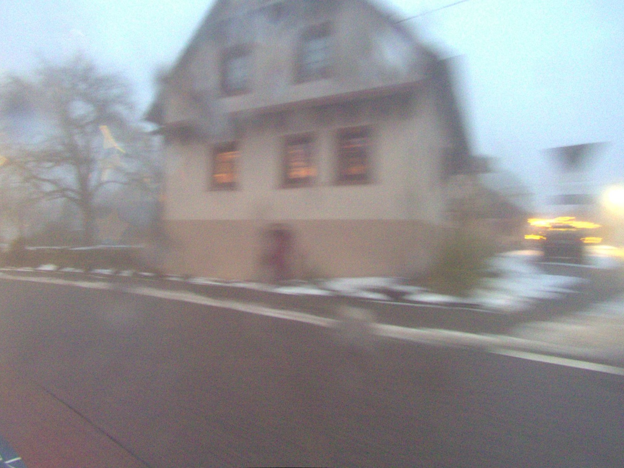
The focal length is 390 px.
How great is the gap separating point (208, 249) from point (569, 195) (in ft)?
30.2

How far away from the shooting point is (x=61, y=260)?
15.5m

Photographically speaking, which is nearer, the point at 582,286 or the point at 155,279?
the point at 582,286

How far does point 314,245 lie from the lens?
10359 millimetres

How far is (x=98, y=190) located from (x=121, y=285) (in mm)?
13221

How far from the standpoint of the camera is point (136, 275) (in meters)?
12.4

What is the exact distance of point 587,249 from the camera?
14.2 m

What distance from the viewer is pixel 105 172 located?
21.2 m

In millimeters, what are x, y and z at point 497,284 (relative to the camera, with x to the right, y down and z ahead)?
(3450, 916, 7499)

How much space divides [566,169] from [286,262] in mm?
6882

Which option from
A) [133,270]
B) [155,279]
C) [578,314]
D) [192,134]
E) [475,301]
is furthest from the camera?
[133,270]

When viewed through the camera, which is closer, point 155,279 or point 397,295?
point 397,295

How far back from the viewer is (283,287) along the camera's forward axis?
9.03 meters

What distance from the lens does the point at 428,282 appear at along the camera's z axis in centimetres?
791

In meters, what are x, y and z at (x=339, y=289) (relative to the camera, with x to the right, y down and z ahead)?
(0.61, 1.23, 8.83)

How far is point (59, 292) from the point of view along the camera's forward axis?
9673 mm

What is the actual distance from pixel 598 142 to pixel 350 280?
19.0 ft

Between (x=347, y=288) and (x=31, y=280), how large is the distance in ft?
33.9

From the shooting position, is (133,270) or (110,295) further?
(133,270)

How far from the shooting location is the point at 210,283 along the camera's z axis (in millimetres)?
10353

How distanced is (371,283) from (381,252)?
2.53 feet

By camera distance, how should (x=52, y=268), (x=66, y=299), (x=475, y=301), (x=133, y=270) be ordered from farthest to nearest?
(x=52, y=268), (x=133, y=270), (x=66, y=299), (x=475, y=301)

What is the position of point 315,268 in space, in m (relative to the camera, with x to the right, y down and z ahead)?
(0.07, 0.85, 9.77)
